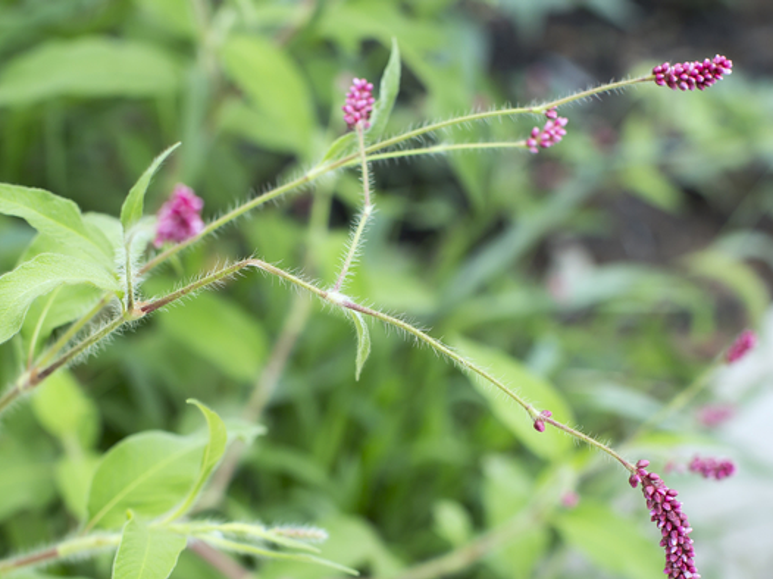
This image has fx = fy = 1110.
[request] In this picture, how far from the camera is the lance-shaped leaf located at (13, 312)?
[reply] 201 mm.
[request] The green stem located at (369, 150): more than 410 mm from the lens or not? Return a boolean.
[reply] False
[request] Given the green leaf located at (80, 74) and the spot at (185, 446), return the one farther from the camera.
[reply] The green leaf located at (80, 74).
[request] Compared to the spot at (25, 278), how much farther from the lens is the spot at (343, 491)?
[reply] 316 mm.
[request] From the camera, how far is the spot at (757, 520)?
[reply] 566 mm.
